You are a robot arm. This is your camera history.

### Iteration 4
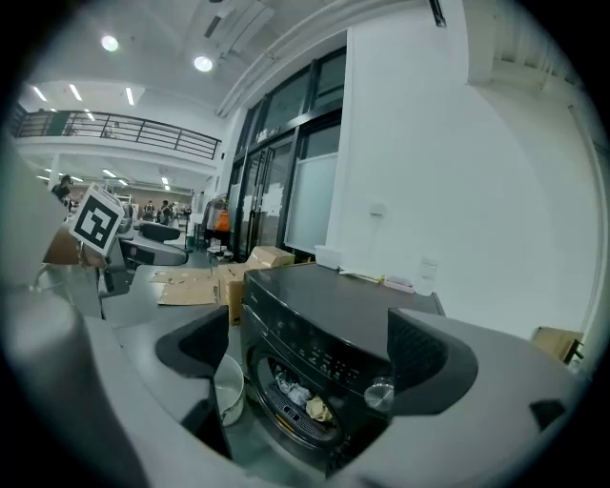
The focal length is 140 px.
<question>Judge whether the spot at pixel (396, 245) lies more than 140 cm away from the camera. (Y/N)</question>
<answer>N</answer>

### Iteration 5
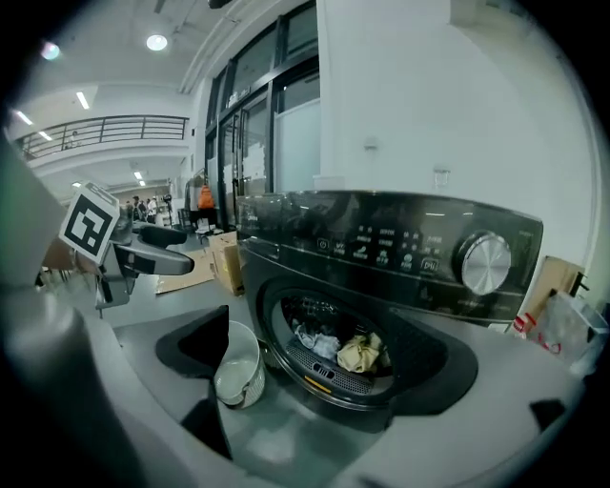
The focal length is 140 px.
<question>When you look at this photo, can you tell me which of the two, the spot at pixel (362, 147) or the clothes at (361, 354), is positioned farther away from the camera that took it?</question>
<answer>spot at pixel (362, 147)</answer>

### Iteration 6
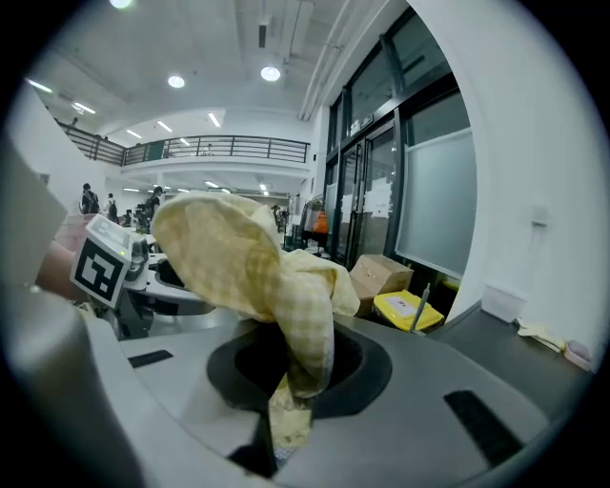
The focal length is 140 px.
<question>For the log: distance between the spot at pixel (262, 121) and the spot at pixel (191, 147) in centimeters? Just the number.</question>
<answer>238.6</answer>
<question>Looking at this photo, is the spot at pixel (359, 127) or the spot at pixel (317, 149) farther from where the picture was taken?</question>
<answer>spot at pixel (317, 149)</answer>
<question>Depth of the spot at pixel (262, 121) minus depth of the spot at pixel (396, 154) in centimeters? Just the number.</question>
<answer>240.6</answer>
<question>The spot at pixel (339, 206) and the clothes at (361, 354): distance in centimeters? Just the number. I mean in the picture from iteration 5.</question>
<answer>46.6</answer>
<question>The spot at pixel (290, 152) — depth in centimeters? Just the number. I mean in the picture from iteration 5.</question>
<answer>152.1</answer>
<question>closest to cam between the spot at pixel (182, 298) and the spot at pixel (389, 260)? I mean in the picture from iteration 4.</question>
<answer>spot at pixel (389, 260)</answer>
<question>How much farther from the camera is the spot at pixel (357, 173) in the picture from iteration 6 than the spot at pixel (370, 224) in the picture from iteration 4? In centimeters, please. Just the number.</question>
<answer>115.8</answer>
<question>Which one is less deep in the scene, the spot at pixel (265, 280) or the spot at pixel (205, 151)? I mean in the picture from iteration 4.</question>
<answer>spot at pixel (265, 280)</answer>
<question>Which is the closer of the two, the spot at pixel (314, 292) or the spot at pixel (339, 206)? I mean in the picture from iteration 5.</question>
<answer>spot at pixel (339, 206)</answer>
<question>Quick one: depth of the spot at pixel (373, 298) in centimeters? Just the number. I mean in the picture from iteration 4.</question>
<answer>40.1</answer>
